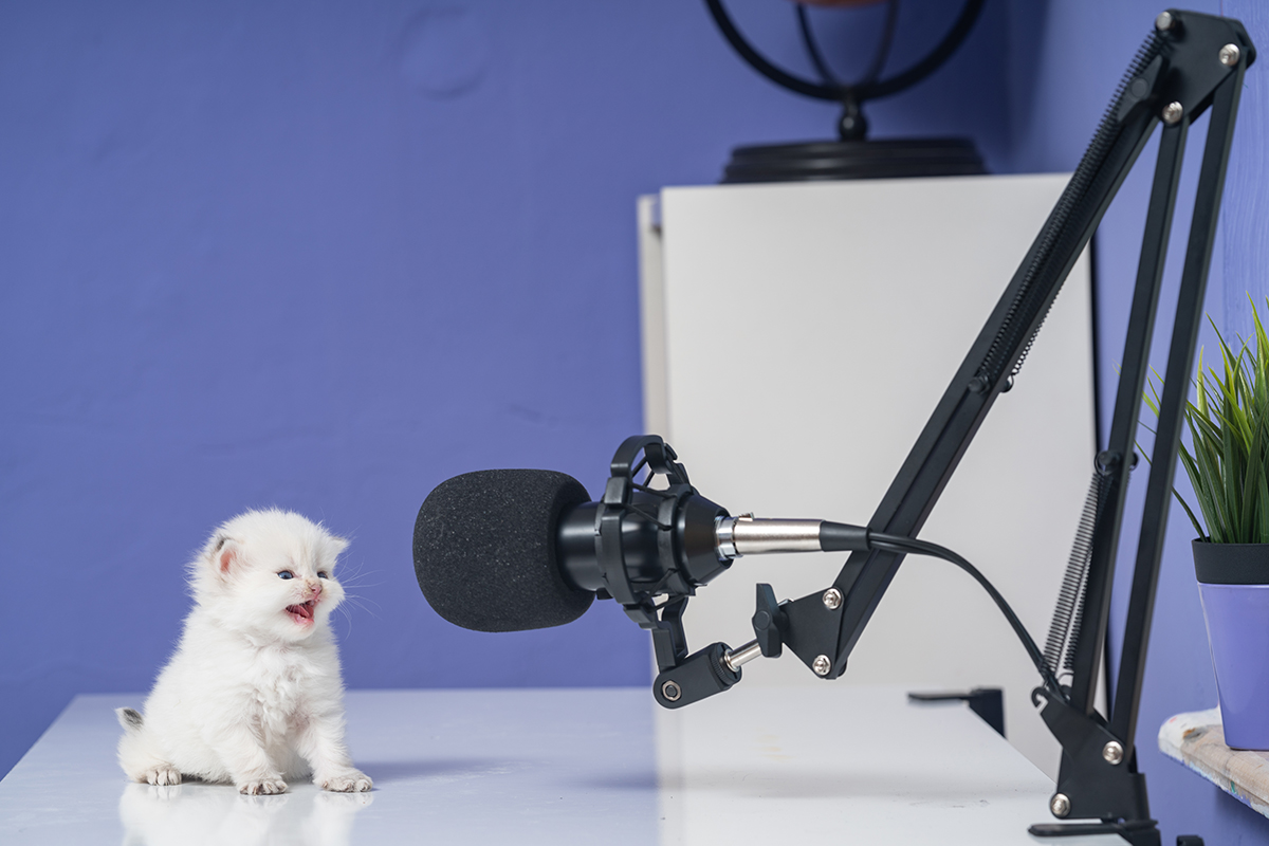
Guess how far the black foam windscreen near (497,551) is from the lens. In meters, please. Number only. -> 0.766
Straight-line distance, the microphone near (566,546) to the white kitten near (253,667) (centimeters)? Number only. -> 16.2
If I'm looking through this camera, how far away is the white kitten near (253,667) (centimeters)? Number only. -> 80.3
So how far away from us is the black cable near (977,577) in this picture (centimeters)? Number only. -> 75.5
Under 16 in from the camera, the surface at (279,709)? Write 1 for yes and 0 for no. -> 0
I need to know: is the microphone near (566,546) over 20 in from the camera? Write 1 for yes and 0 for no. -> 1
